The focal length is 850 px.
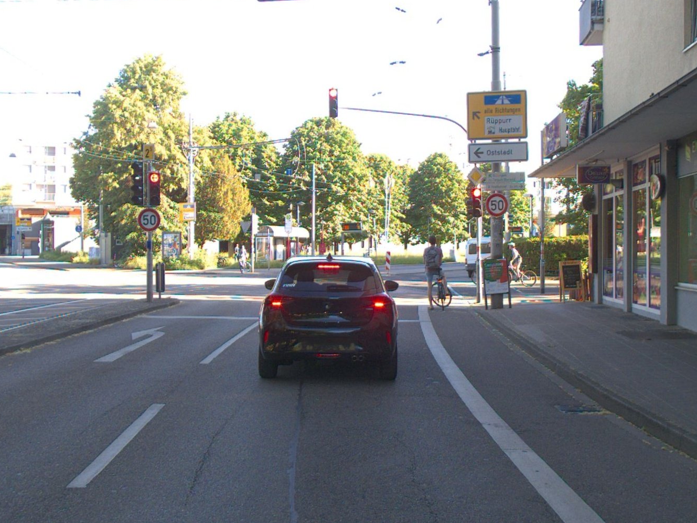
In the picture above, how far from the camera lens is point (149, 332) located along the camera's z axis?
1549cm

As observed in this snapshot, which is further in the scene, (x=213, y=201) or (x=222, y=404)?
(x=213, y=201)

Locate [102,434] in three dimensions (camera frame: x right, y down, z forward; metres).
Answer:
(-2.07, 1.39, 7.17)

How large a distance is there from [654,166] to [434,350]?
21.4 feet

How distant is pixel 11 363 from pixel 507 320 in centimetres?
967

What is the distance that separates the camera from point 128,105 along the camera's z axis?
6134 centimetres

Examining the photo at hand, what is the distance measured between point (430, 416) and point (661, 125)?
7408mm

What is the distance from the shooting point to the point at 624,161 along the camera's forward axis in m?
18.8

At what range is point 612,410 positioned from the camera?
341 inches

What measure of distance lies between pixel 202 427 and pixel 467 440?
2.31 metres

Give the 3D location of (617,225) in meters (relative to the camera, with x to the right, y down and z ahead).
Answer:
(6.25, -0.79, 19.67)

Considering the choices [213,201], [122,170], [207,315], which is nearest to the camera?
[207,315]

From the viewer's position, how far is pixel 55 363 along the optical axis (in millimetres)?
11467

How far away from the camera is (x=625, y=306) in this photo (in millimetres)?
18679

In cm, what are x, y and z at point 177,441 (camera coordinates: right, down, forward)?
(-141, 141, 698)

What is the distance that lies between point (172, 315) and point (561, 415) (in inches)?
493

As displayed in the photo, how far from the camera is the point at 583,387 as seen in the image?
993 centimetres

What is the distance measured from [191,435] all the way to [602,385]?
465cm

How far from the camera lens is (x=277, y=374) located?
10.1 m

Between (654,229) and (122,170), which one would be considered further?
(122,170)

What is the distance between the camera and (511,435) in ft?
24.2

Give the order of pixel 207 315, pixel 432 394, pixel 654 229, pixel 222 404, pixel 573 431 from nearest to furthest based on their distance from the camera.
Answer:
pixel 573 431 < pixel 222 404 < pixel 432 394 < pixel 654 229 < pixel 207 315

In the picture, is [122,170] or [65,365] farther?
[122,170]
